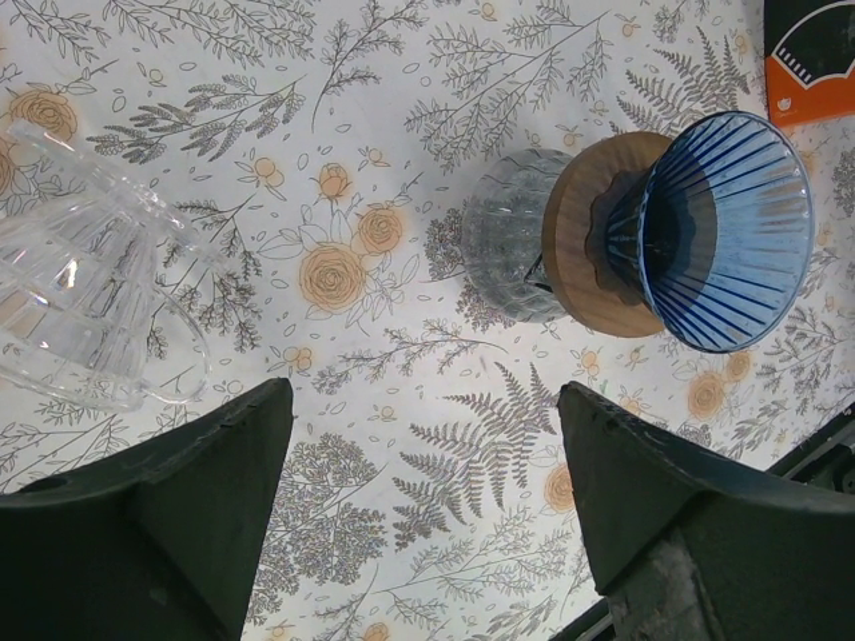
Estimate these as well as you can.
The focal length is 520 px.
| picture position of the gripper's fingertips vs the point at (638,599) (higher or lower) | higher |
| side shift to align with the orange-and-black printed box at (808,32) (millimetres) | right 272 |
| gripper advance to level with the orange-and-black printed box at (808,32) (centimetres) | 32.1 |
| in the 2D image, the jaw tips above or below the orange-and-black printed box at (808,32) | below |
